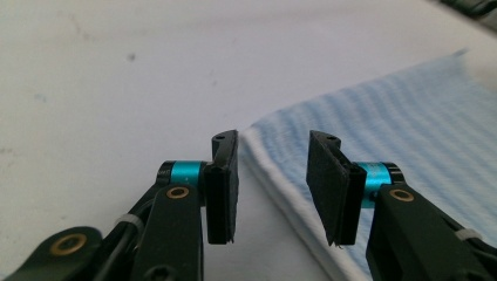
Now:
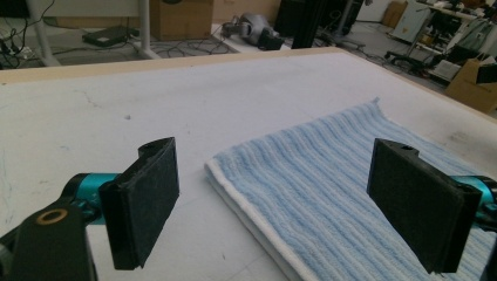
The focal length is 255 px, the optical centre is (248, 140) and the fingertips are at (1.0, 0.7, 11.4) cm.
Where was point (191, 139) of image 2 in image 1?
[218, 95]
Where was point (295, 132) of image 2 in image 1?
[361, 95]
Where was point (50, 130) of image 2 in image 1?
[22, 72]
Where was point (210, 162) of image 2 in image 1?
[248, 133]
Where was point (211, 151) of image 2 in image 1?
[245, 114]
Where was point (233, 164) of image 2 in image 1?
[280, 138]
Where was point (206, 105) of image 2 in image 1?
[237, 49]
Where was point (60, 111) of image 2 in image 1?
[37, 45]
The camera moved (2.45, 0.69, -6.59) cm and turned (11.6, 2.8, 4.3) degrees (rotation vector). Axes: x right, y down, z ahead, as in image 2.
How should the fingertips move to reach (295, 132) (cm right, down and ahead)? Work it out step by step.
In image 1: (361, 95)
Lens distortion: small
Corrected for the turn = (361, 95) rotated by (-11.6, -2.8, -4.3) degrees = (343, 140)
Parallax in x = 343 - 295 = 48 px
Pixels from centre = 343 - 248 = 95 px
Depth = (focal length · move right - pixels from centre · move ahead) / parallax = (255 · 2.45 - 95 · (-6.59)) / 48 = (624.75 - (-626.05)) / 48 = 1250.8 / 48 = 26.1 cm
Right of the camera = (x - centre x) · depth / focal length = (295 - 248) · 26.1 / 255 = 4.8 cm
Down from the camera = (y - centre y) · depth / focal length = (132 - 140) · 26.1 / 255 = -0.8 cm
From the fingertips = (right, down, depth) - fingertips = (4.8, -0.8, 26.1) - (1.0, 0.7, 11.4) = (3.8, -1.5, 14.7) cm
Between the fingers? no
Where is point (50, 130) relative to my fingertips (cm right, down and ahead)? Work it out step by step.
In image 1: (22, 72)
Lens distortion: small
Corrected for the turn = (22, 72) rotated by (-11.6, -2.8, -4.3) degrees = (3, 141)
Parallax in x = 3 - 50 = -47 px
Pixels from centre = 3 - 248 = -245 px
Depth = (focal length · move right - pixels from centre · move ahead) / parallax = (255 · 2.45 - (-245) · (-6.59)) / (-47) = (624.75 - 1614.55) / (-47) = -989.8 / (-47) = 21.1 cm
Right of the camera ≈ -16.6 cm
Down from the camera ≈ -0.8 cm
From the fingertips = (right, down, depth) - fingertips = (-16.6, -0.8, 21.1) - (1.0, 0.7, 11.4) = (-17.6, -1.5, 9.7) cm
Between the fingers? no
